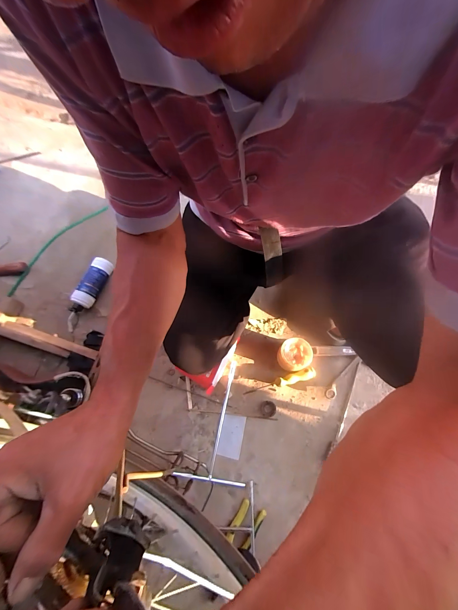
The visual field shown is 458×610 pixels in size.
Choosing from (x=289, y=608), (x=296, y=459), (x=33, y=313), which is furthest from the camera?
(x=33, y=313)

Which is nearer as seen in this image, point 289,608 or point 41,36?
point 289,608

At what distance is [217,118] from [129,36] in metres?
0.07

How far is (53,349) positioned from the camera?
673mm

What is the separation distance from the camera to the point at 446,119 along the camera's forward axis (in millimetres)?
142

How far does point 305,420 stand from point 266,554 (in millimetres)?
293

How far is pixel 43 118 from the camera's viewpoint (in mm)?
1234

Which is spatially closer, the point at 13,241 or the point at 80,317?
the point at 80,317

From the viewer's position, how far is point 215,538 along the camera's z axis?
434mm

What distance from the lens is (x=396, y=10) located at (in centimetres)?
11.9

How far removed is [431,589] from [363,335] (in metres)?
0.36

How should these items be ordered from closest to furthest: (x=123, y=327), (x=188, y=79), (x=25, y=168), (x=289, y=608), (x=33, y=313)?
1. (x=289, y=608)
2. (x=188, y=79)
3. (x=123, y=327)
4. (x=33, y=313)
5. (x=25, y=168)

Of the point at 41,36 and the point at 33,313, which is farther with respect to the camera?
the point at 33,313

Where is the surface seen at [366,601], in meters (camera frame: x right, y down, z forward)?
(0.063, 0.136, 0.111)

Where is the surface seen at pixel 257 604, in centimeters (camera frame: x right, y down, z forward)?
(1.5, 15.3, 12.3)

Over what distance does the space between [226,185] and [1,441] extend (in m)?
0.49

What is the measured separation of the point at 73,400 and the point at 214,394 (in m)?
0.34

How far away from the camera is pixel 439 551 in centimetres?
11.5

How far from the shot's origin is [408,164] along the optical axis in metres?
0.17

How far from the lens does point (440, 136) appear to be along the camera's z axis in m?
0.15

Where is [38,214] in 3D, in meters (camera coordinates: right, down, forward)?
(-0.765, -0.364, 0.977)

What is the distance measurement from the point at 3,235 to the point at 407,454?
1250 millimetres

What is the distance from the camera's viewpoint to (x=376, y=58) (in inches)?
5.17
